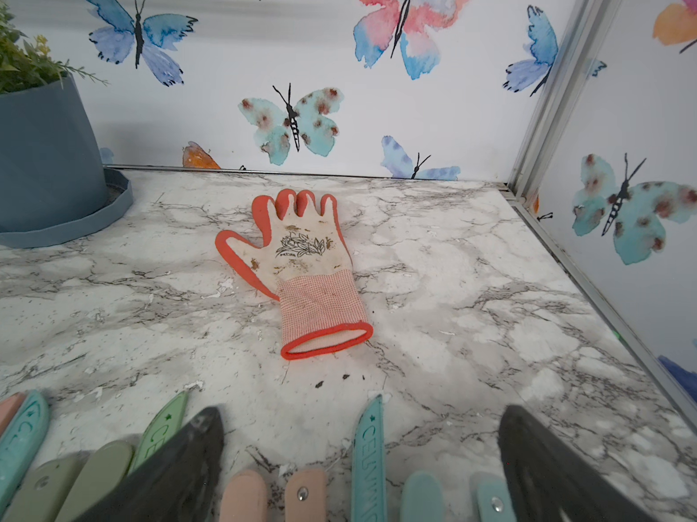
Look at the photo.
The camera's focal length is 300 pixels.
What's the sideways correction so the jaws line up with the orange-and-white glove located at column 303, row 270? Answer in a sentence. The left/right displacement of the orange-and-white glove located at column 303, row 270 relative to the tool tip is 4.7 centimetres to the left.
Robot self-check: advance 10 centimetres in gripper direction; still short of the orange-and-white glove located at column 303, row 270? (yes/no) Yes.
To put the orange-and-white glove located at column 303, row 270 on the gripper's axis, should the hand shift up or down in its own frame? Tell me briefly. Move the gripper down.
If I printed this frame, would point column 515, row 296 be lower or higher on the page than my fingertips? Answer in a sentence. In the frame, point column 515, row 296 appears higher than the fingertips.
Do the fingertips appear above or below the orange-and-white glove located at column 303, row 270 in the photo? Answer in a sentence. In the photo, the fingertips are below the orange-and-white glove located at column 303, row 270.
